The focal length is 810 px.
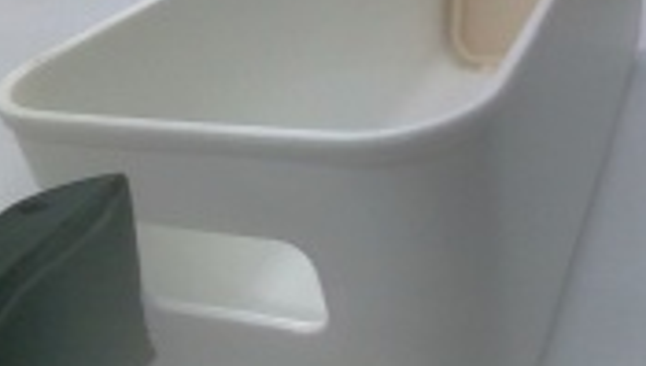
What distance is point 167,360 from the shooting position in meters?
0.18

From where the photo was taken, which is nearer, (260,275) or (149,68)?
(149,68)

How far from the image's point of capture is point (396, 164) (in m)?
0.12

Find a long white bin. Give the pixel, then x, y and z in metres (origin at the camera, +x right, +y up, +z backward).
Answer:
[448,275], at (0.021, -0.016, -0.135)

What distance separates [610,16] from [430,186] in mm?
153

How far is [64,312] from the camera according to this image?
0.265 ft

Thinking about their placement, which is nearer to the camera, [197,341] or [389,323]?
[389,323]

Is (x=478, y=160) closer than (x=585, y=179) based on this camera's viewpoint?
Yes

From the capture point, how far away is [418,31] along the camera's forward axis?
346 millimetres

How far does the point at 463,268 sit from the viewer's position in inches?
5.34

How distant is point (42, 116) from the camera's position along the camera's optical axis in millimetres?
150

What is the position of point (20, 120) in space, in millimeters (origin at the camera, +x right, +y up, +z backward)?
(-53, 11, -152)

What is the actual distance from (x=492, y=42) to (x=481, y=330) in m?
0.23

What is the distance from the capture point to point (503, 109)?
13.0 centimetres

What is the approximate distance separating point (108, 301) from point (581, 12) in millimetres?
143

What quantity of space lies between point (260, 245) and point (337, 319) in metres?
0.12

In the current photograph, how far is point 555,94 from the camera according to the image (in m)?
0.17

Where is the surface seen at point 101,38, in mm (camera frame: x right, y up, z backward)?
(-47, 32, -183)
